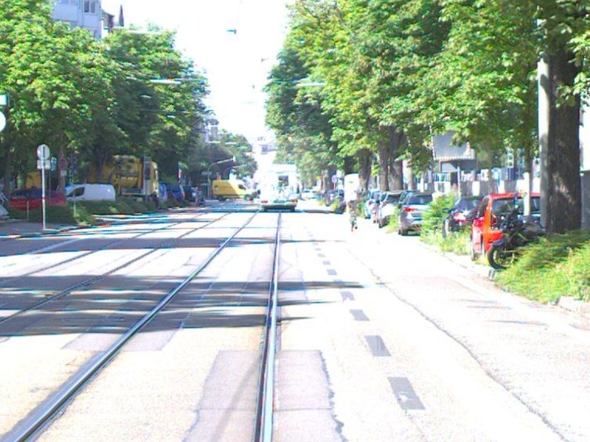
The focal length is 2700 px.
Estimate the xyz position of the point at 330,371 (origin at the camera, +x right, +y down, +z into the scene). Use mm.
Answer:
(278, 1172, 21168)

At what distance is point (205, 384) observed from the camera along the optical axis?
19875 mm

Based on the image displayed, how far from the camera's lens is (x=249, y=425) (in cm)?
1661

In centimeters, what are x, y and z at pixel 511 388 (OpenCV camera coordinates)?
(159, 123, 1981)

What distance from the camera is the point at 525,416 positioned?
17.4 metres

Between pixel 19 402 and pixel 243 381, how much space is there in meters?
2.39

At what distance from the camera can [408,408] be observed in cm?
1788

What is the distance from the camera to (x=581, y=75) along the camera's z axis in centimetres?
4662

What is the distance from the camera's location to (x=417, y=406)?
18189 millimetres

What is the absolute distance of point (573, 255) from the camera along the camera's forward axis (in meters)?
41.3

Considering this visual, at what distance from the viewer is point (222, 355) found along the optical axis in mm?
23205

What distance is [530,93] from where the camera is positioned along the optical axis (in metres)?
52.4

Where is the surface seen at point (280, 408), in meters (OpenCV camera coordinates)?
(-0.09, 1.26, 18.15)
